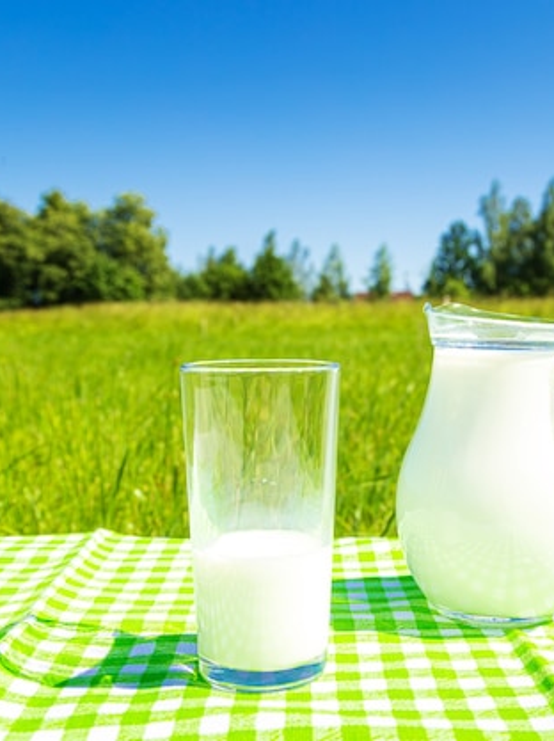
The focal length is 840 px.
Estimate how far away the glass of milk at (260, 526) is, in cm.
74.1
